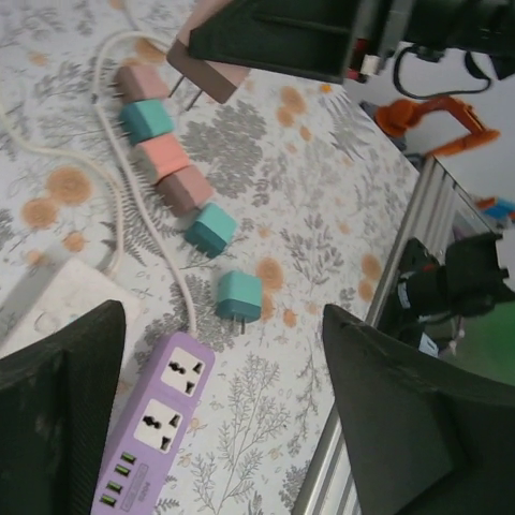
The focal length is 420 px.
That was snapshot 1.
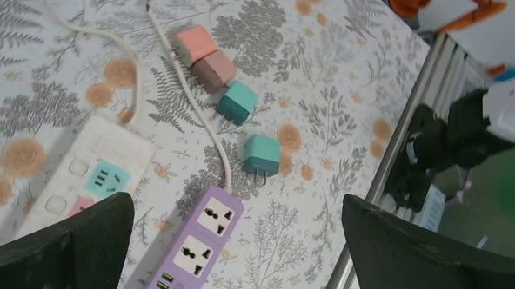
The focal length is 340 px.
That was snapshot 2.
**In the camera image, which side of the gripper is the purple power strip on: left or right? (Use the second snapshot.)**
Left

